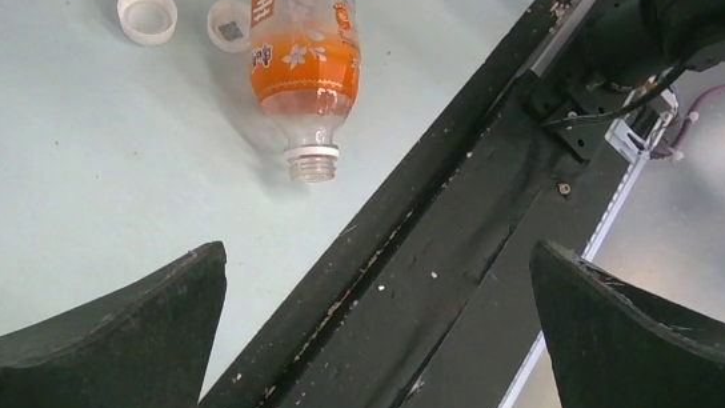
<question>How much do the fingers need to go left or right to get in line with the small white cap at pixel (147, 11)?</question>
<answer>Maybe 136 millimeters left.</answer>
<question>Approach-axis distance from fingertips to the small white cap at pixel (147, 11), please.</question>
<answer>195 millimeters.</answer>
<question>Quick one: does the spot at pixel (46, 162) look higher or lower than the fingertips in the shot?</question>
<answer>In the shot, the spot at pixel (46, 162) appears higher than the fingertips.</answer>
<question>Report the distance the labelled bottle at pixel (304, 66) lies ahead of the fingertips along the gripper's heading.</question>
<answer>Still 145 millimeters.</answer>
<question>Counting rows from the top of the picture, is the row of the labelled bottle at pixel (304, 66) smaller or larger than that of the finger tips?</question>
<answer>The row number is smaller for the labelled bottle at pixel (304, 66).</answer>
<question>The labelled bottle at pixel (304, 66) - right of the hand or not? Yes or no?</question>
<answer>No.</answer>
